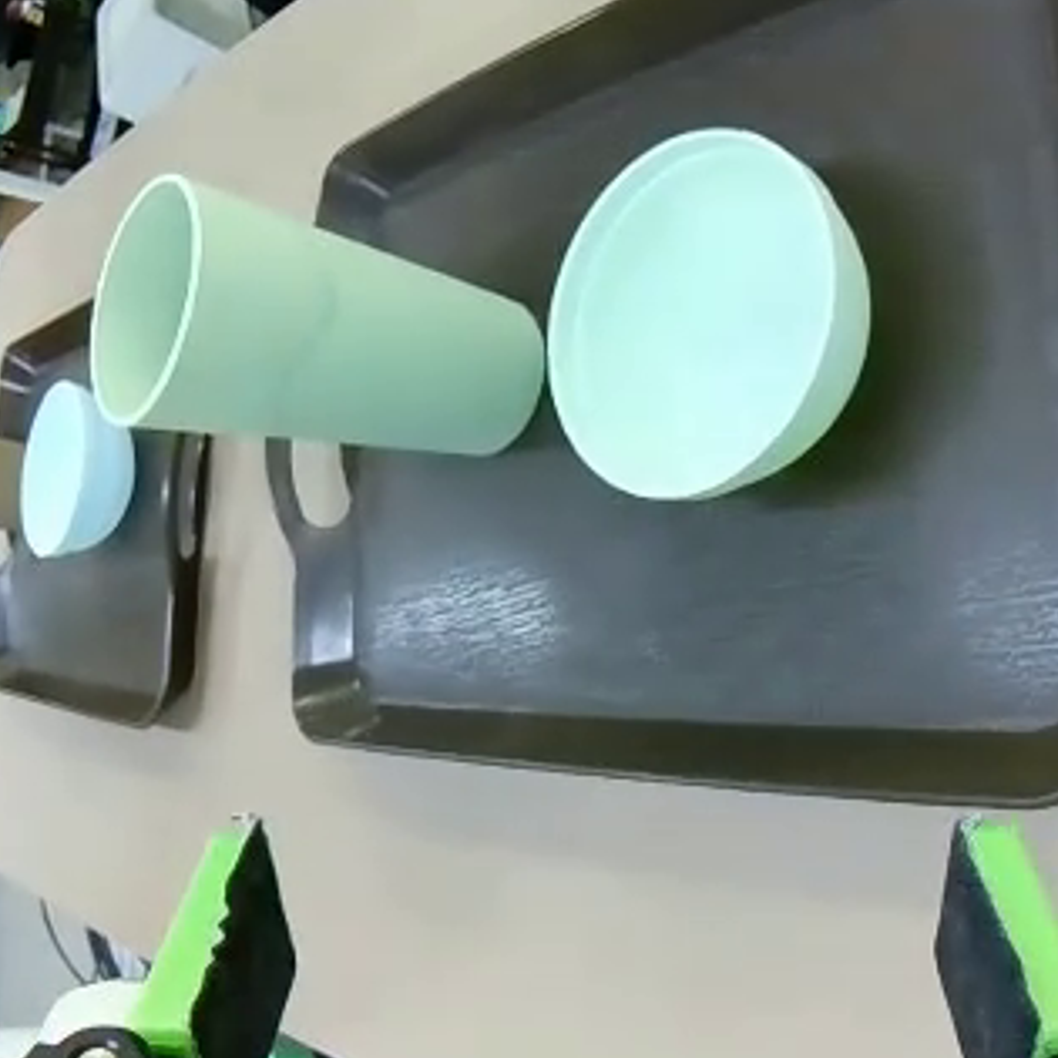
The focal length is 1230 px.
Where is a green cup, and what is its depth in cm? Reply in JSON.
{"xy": [314, 344], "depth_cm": 39.9}
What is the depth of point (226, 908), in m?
0.120
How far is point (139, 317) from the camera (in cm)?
43.2
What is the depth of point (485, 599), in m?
0.499
